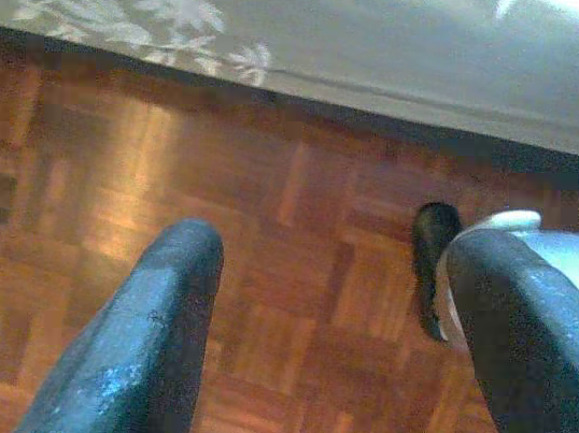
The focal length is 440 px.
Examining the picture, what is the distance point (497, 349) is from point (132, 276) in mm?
66

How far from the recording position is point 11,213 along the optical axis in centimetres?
69.9

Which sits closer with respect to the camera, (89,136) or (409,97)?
(409,97)

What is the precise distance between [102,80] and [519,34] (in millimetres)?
588

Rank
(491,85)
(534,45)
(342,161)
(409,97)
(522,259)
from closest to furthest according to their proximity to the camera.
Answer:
(522,259), (534,45), (491,85), (409,97), (342,161)

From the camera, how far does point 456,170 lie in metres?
0.647

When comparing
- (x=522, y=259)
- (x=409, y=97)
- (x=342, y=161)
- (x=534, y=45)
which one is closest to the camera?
(x=522, y=259)

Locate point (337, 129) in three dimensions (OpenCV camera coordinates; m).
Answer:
(0.071, -0.130, 0.652)

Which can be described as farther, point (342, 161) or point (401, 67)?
point (342, 161)

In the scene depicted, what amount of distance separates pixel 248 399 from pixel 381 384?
215 millimetres

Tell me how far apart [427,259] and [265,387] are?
327 mm

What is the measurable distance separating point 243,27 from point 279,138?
0.987 ft

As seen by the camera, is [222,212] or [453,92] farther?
[222,212]

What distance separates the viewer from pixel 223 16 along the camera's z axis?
0.355m

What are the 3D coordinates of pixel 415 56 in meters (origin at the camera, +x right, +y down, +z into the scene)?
(0.096, -0.121, 0.328)

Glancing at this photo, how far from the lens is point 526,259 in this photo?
79 millimetres

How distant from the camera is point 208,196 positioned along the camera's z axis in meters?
0.672

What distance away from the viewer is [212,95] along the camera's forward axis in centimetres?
65.9

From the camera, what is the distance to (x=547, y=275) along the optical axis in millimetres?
73

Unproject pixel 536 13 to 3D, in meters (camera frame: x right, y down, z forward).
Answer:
(0.148, -0.122, 0.257)

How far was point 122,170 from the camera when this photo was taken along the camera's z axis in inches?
26.75

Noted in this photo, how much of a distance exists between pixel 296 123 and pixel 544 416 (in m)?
0.616

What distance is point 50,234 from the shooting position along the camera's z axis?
2.291ft
